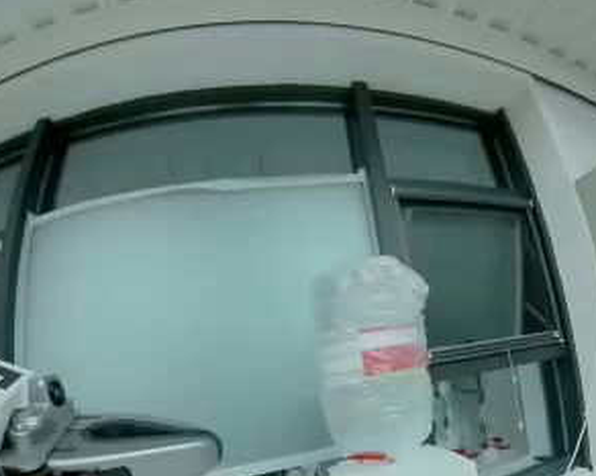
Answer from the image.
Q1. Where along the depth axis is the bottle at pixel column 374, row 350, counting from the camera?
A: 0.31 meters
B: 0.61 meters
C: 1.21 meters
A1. B

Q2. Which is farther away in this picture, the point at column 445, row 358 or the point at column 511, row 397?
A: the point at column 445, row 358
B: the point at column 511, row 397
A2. B

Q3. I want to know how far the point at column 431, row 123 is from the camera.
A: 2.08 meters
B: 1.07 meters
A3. A

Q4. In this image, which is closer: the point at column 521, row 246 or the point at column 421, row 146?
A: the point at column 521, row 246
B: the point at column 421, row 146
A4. A

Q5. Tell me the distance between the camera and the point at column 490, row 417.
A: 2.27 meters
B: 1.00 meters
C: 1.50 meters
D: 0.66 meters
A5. C

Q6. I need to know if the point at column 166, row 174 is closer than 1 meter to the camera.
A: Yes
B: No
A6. B

